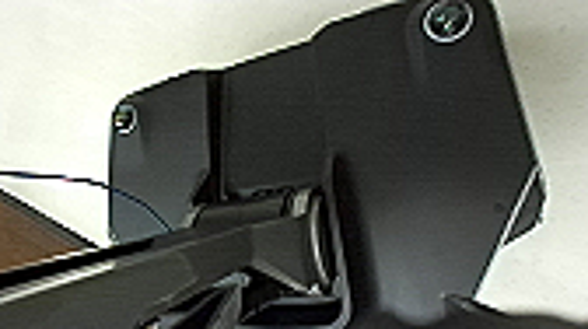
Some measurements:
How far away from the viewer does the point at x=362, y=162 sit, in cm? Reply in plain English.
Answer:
The point at x=362, y=162 lies at roughly 40.1 centimetres from the camera.
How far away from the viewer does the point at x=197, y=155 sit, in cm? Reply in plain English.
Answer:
The point at x=197, y=155 lies at roughly 50.7 centimetres from the camera.
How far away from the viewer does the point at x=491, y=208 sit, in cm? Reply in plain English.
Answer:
The point at x=491, y=208 lies at roughly 35.3 centimetres from the camera.
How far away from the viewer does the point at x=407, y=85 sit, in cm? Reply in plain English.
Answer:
The point at x=407, y=85 lies at roughly 39.8 centimetres from the camera.
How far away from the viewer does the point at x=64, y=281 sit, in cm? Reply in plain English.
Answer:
The point at x=64, y=281 lies at roughly 15.3 centimetres from the camera.
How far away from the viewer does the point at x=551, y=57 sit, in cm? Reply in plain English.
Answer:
The point at x=551, y=57 lies at roughly 55.5 centimetres from the camera.
